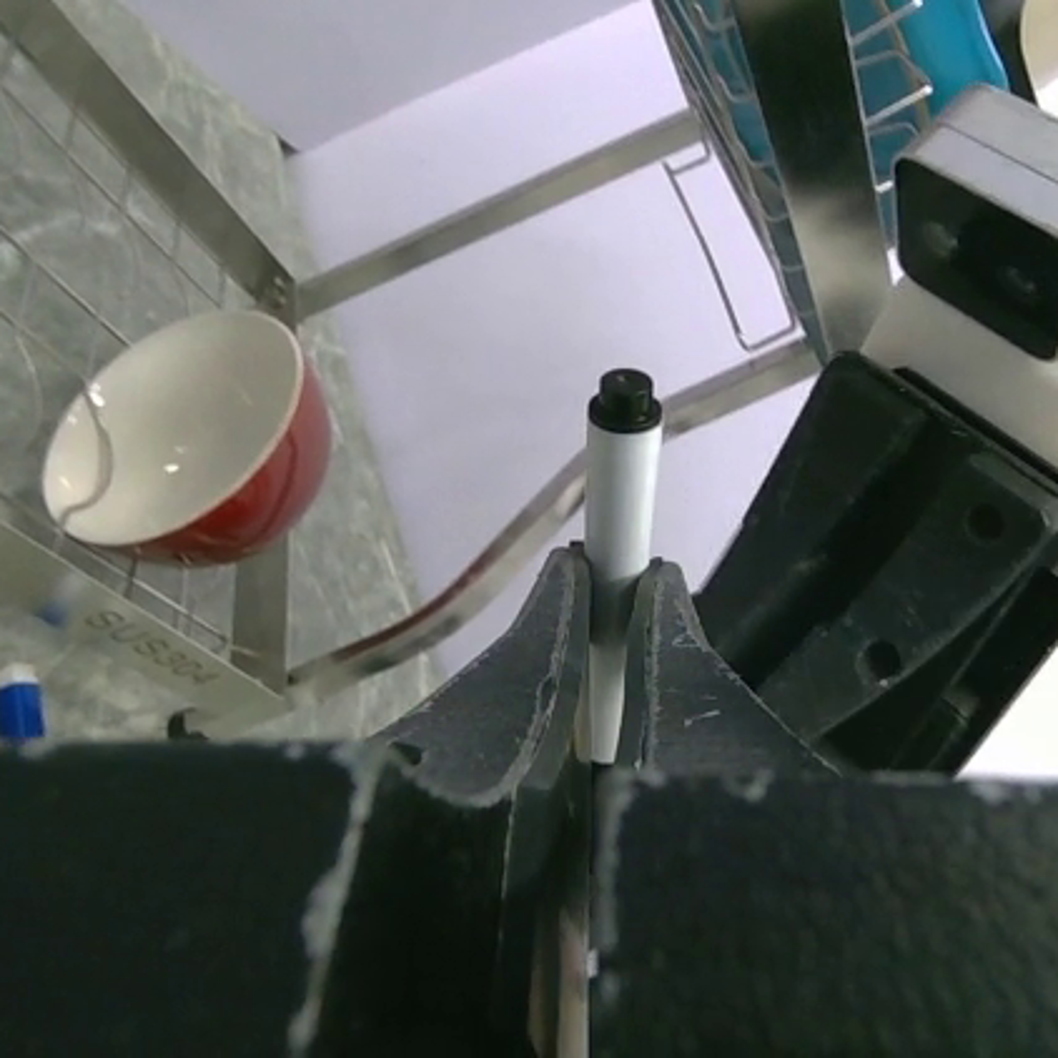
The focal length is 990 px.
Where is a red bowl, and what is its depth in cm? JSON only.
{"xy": [186, 457], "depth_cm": 42.8}
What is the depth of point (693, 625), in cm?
11.3
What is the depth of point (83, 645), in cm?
42.0
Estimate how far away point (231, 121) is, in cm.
80.0
